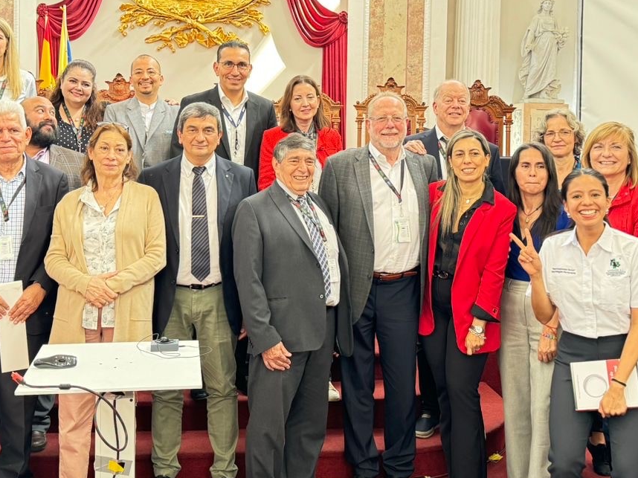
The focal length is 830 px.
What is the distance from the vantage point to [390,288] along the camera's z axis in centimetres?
358

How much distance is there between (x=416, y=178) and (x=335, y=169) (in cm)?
35

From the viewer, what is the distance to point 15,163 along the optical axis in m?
3.35

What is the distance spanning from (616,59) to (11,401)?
3.77 meters

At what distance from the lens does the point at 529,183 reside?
3.42m

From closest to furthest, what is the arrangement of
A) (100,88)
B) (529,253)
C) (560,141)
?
(529,253) < (560,141) < (100,88)

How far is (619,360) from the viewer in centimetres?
309

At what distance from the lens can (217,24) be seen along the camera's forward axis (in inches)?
379

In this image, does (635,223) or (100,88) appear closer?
(635,223)

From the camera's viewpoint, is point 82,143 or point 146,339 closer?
point 146,339

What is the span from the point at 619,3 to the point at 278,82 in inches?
218

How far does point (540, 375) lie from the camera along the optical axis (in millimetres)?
3432

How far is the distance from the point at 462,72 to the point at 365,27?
1.37 meters

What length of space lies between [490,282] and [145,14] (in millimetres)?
7226

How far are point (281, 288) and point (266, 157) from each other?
0.90m

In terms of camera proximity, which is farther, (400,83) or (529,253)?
(400,83)

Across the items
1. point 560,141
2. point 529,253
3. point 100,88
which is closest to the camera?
point 529,253

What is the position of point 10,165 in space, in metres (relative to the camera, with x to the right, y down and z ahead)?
(-1.26, -0.30, 3.34)

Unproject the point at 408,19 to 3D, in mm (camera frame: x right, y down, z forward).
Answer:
(1073, -2632, 9849)

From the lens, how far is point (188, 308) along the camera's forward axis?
350 cm

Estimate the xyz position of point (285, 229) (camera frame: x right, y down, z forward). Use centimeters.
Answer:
(-14, -4, 330)

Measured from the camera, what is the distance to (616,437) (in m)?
3.14

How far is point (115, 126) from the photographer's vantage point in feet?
10.7
